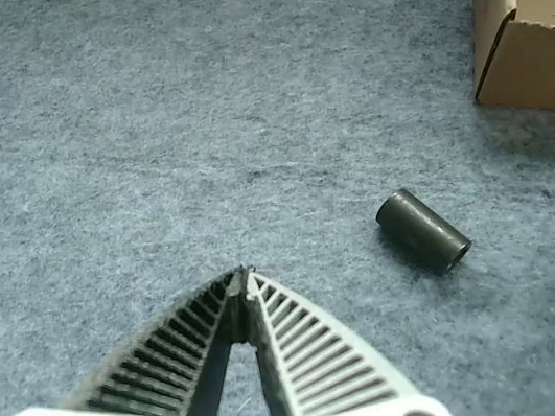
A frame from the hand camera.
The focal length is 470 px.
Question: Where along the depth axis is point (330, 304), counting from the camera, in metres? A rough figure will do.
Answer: 0.19 metres.

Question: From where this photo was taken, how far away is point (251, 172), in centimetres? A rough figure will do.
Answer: 22 centimetres.

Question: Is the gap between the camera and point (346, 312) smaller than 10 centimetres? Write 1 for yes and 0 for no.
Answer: 0

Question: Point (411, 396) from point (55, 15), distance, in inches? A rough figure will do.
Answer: 13 inches.

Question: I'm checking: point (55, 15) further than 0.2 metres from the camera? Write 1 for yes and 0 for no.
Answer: 1

